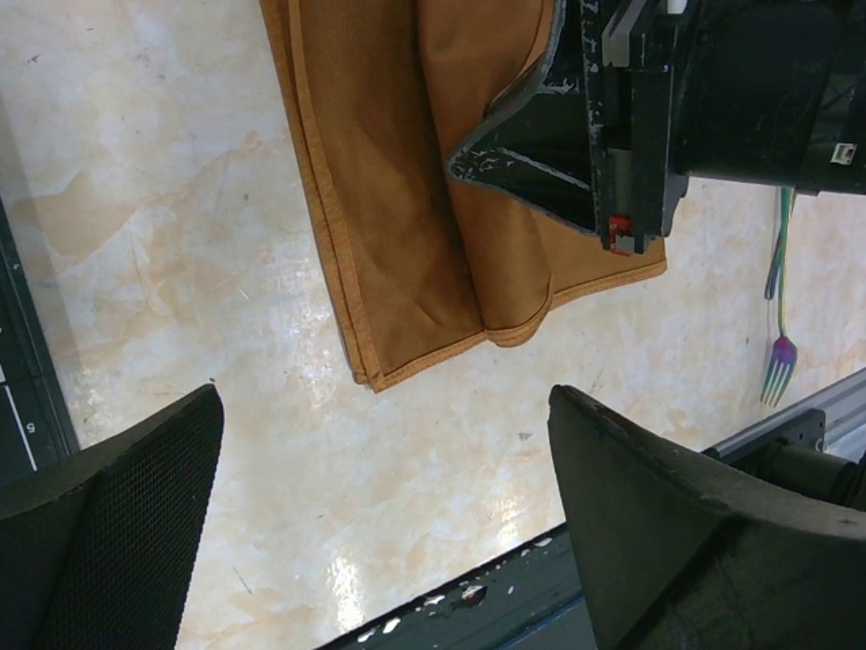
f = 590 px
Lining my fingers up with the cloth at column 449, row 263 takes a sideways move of 35 mm right.
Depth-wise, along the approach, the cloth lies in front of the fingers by 152 mm.
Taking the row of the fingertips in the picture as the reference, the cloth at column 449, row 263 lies above it.
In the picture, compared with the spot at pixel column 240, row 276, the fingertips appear lower.
